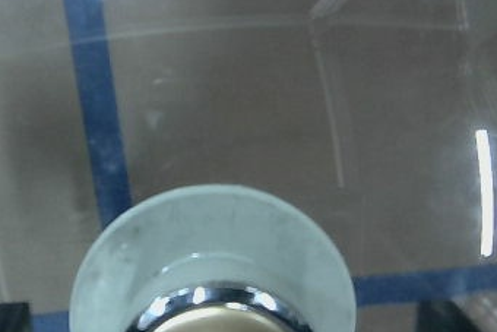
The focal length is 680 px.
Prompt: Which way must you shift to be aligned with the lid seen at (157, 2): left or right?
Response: Left

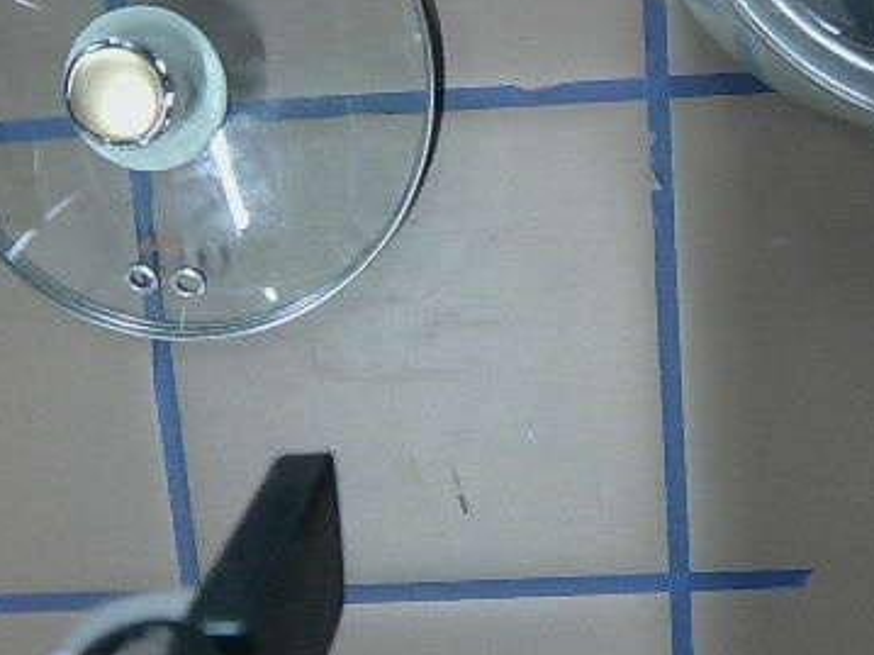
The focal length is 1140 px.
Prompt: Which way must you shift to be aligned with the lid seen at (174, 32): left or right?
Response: Left

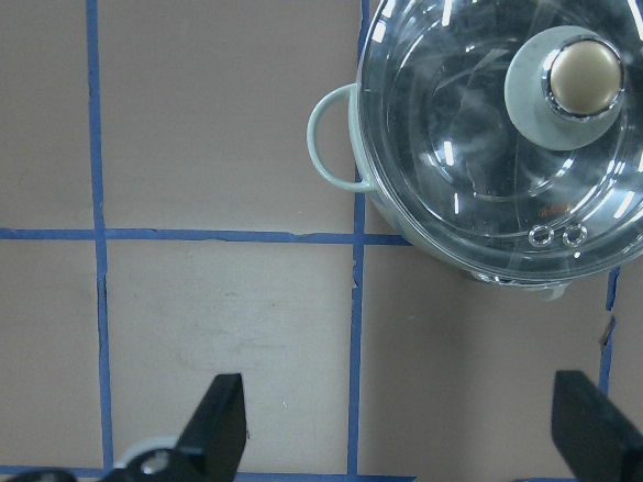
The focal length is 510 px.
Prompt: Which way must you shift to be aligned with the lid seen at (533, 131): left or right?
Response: Right

